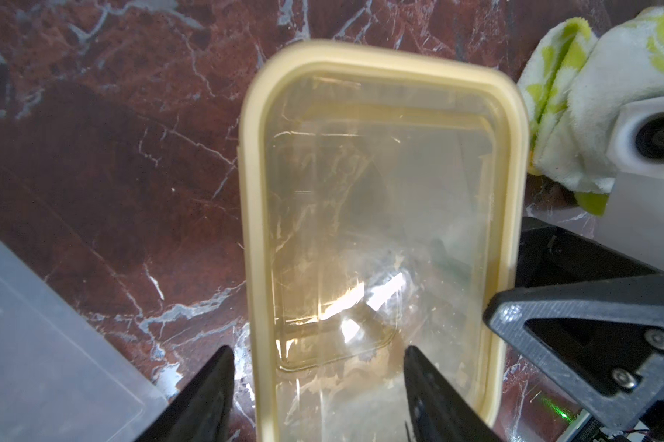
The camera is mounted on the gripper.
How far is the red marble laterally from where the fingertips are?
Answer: Left by 9.6 centimeters.
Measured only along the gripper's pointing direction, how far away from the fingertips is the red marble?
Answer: Approximately 6.3 centimeters.
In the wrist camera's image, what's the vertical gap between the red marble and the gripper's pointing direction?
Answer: Up by 8.7 centimeters.
